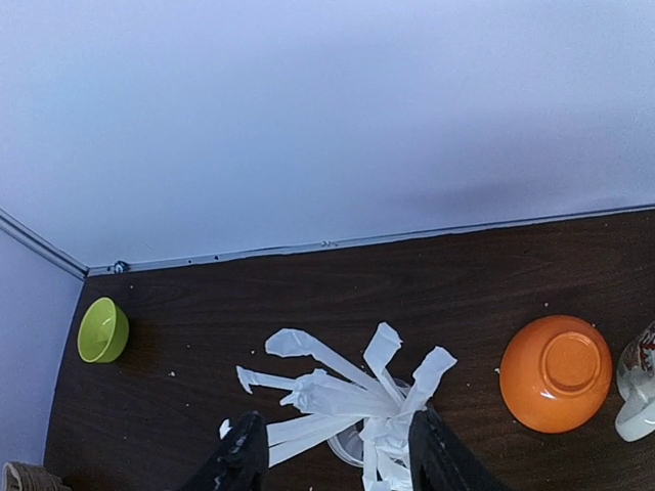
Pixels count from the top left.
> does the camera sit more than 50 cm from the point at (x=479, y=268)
No.
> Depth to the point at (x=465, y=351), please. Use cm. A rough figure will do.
~32 cm.
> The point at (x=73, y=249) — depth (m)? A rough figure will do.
~0.60 m.
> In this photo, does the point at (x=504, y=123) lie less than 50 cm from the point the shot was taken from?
Yes.
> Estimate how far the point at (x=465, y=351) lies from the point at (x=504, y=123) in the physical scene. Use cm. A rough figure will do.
~22 cm.
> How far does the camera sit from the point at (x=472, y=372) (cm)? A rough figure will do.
~31 cm.
